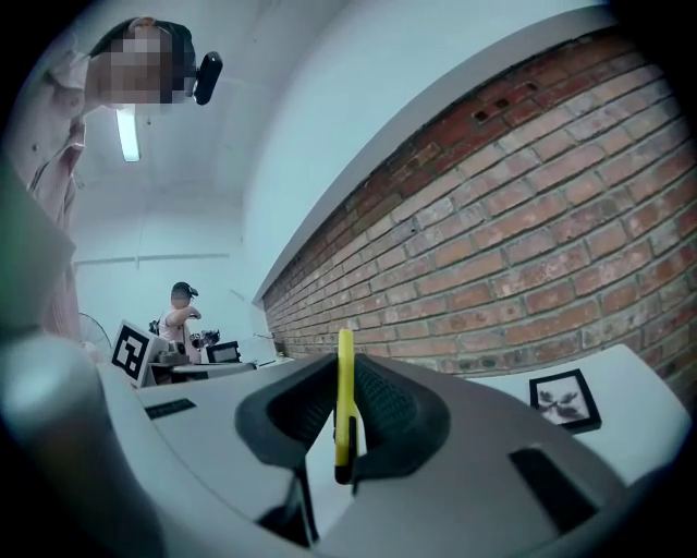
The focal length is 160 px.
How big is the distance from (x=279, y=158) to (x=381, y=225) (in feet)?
2.99

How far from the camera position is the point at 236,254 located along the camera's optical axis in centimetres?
199.6

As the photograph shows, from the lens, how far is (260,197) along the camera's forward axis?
4.104 ft

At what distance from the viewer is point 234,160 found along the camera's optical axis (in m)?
1.61

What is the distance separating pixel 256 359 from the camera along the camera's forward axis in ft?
3.63

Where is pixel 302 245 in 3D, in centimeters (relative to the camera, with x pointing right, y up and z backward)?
(-27.2, 17.8, -89.3)

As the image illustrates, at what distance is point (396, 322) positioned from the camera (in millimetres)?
517

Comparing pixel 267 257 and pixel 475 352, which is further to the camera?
pixel 267 257

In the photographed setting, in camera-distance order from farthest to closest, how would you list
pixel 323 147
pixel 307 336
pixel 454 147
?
1. pixel 307 336
2. pixel 323 147
3. pixel 454 147

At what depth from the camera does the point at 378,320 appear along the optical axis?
0.57 metres

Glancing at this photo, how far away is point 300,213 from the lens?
68.3cm

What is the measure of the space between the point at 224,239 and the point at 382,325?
2.44 metres

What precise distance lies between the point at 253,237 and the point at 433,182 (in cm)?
164.5

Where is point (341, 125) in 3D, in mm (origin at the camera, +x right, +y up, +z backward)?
(-31, 514, -440)

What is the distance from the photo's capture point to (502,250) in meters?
0.29

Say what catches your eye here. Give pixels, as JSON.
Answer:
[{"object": "utility knife", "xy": [345, 404]}]

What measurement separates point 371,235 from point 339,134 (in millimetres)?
376

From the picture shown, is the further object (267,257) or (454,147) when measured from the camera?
(267,257)
